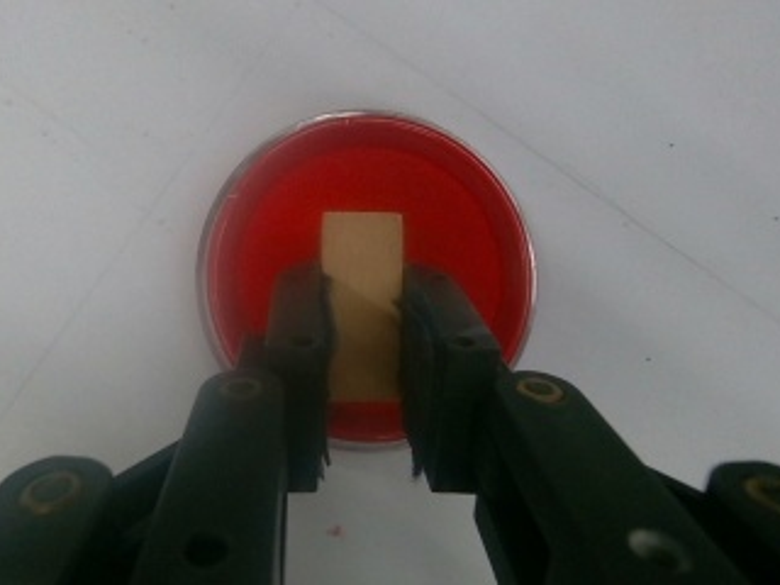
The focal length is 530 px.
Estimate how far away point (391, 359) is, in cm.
9.5
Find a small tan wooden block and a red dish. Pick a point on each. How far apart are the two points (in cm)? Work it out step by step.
Small tan wooden block: at (361, 237), depth: about 9.5 cm
Red dish: at (357, 162), depth: about 12.8 cm
Offset in the image plane: about 2.2 cm
Depth offset = 12.8 - 9.5 = 3.3 cm
Straight-line distance = sqrt(offset in the image plane^2 + depth offset^2) = sqrt(2.2^2 + 3.3^2) = 4.0 cm
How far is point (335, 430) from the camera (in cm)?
12.0
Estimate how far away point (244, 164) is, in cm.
13.7
